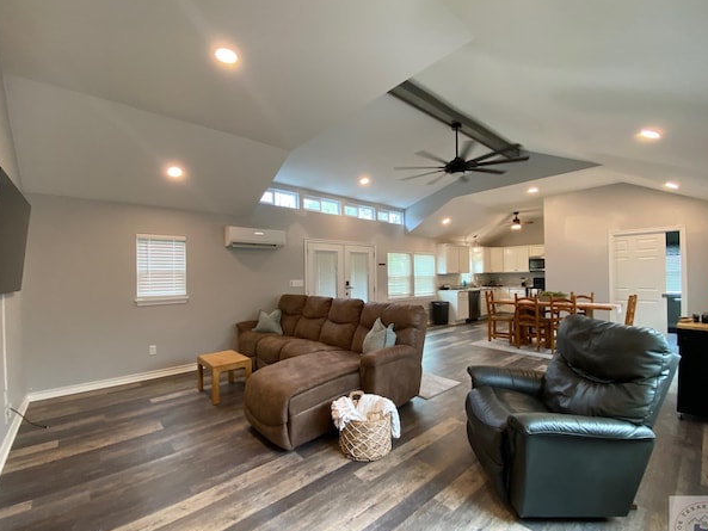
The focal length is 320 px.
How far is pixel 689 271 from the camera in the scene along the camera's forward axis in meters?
5.40

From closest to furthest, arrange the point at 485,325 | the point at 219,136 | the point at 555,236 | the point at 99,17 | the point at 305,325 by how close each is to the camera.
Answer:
the point at 99,17 → the point at 219,136 → the point at 305,325 → the point at 555,236 → the point at 485,325

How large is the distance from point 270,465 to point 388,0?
324 centimetres

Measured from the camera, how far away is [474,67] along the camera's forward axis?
2946 millimetres

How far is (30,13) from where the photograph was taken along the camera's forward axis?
2.11 metres

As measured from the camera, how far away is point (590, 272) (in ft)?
21.3

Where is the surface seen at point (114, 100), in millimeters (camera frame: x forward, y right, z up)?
(3015, -2187, 1496)

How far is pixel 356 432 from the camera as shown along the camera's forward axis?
7.71 ft

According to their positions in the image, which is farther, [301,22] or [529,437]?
[301,22]

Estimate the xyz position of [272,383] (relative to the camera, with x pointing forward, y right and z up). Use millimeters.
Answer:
(2669, -671, -981)

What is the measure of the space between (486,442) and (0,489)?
3.13m

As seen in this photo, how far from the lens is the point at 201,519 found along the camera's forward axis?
1.82m

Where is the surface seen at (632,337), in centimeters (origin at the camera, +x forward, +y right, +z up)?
(196, 170, -44)

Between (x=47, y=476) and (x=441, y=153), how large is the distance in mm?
6175

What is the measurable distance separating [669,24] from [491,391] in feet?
7.54

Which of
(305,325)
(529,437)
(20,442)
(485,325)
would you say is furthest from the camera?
(485,325)

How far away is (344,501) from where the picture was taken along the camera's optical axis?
1.93 m

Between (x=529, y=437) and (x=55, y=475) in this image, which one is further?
(x=55, y=475)

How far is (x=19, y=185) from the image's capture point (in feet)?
11.6

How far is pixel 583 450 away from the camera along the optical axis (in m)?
1.65

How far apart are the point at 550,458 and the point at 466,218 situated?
734cm

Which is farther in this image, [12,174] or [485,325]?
[485,325]

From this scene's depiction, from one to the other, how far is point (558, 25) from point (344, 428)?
2.98 meters
